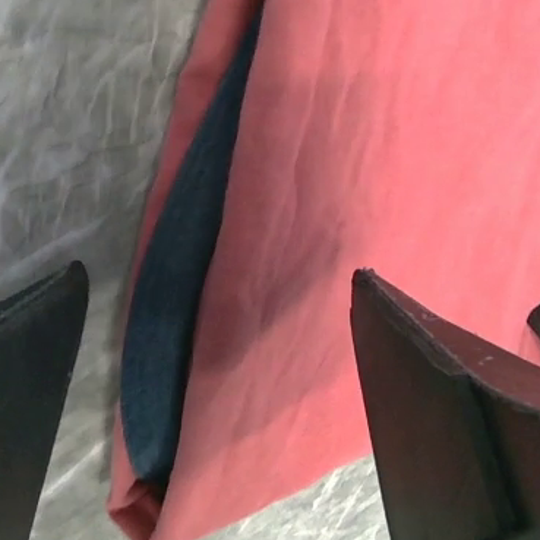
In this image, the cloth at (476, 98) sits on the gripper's right.
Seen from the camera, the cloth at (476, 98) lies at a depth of 196mm.
